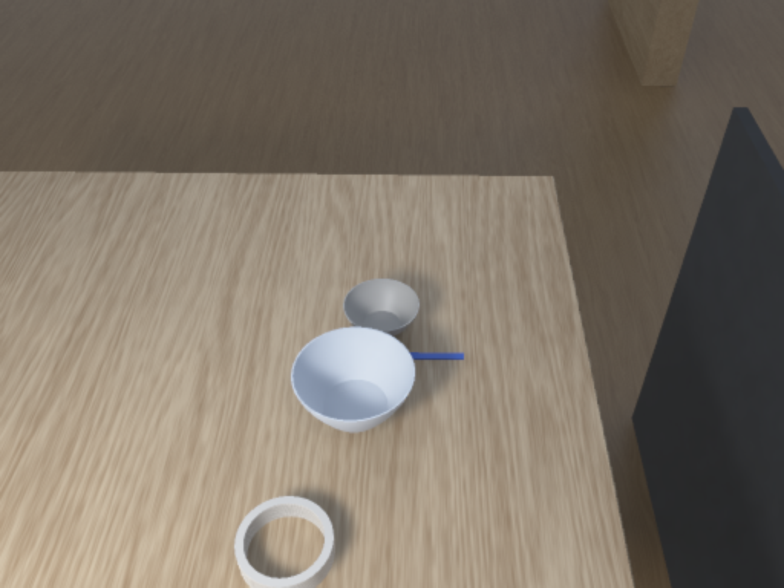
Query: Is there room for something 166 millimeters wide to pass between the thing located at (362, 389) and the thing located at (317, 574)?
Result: No.
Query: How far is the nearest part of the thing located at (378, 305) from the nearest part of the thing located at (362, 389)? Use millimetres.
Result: ~22 millimeters.
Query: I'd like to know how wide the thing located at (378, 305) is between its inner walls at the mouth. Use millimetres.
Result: ~89 millimeters.
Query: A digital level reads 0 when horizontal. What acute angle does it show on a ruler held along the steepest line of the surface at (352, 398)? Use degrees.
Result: ~0 deg.
